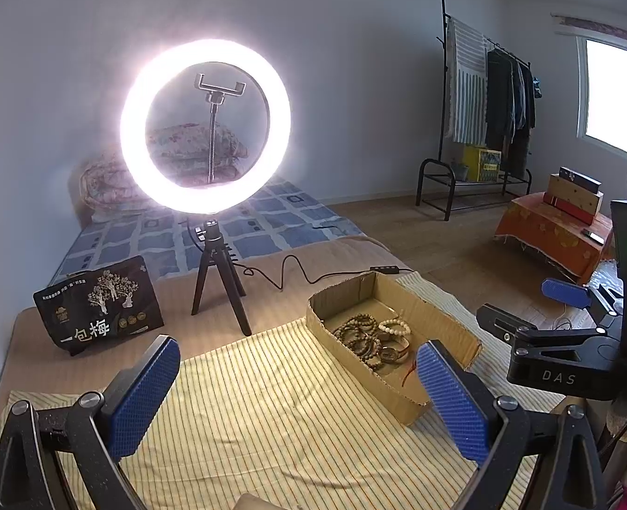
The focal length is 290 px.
- point (497,67) camera depth (m): 1.57
- distance camera to point (486,167) (m): 1.98
- which farther point (393,100) vs point (58,300): point (393,100)
- farther from lens, point (137,269) or point (312,145): point (312,145)
- viewer distance to point (337,92) (m): 1.70
- dist point (58,300) to point (486,167) (m): 2.60
